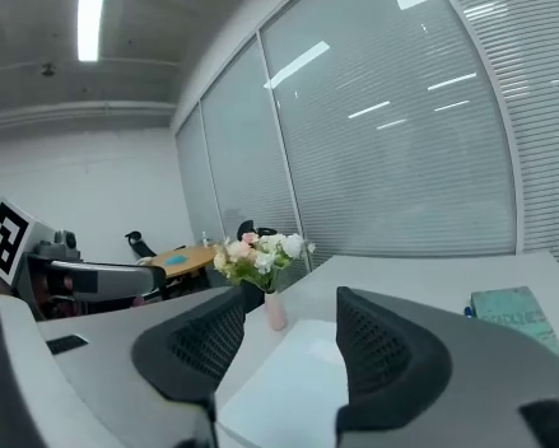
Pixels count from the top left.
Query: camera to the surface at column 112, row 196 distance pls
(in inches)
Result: 99.9in
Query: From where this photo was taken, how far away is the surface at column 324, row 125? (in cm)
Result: 99.9cm
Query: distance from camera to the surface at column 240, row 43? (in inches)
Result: 48.8in
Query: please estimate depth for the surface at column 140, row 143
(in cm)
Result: 275.6cm
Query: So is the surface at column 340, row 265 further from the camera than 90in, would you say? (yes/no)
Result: no
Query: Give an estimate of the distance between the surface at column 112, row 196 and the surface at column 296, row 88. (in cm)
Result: 321.0cm
